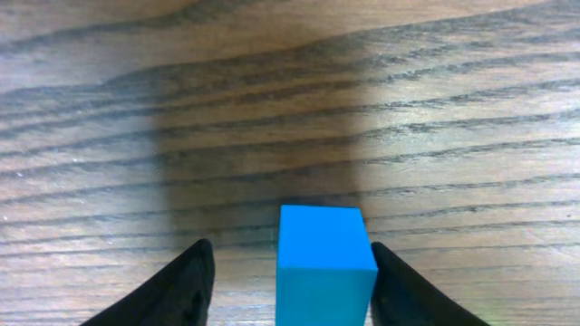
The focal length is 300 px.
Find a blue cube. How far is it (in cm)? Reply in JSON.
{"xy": [327, 265], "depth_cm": 7.5}
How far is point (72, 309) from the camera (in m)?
0.121
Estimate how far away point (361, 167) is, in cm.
9.0
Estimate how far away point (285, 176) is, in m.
0.091
